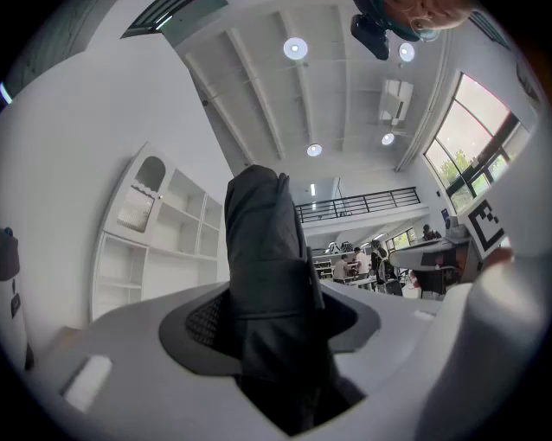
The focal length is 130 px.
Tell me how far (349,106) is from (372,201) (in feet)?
12.048

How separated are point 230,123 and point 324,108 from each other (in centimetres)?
351.2

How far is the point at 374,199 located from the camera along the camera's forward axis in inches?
176.33

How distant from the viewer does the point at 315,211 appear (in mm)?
5116

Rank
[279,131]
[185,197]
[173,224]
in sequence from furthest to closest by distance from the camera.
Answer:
[279,131]
[185,197]
[173,224]

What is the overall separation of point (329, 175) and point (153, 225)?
20.367ft

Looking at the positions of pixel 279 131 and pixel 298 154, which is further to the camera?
pixel 298 154

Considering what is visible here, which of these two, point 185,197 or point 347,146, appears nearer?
point 185,197

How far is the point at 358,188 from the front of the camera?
16.630ft

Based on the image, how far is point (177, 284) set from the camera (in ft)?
3.020

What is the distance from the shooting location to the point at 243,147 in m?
5.020

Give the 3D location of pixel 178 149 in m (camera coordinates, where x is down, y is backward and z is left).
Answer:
(-0.732, -1.040, 0.996)

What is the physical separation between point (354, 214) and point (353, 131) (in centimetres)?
351.5

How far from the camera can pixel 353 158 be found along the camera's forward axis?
5.362m

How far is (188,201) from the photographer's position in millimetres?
1194

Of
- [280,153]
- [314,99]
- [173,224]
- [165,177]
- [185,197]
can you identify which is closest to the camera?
[165,177]

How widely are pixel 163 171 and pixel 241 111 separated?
15.563 ft

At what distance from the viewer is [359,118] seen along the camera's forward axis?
3787 millimetres

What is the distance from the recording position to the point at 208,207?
1.426 m

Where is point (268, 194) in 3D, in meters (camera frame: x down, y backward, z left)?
(-0.023, -0.112, 0.006)

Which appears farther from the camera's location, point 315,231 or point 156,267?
point 315,231

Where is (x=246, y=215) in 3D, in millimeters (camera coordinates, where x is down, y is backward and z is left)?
(-4, -105, 25)

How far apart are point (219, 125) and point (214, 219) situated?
14.574ft
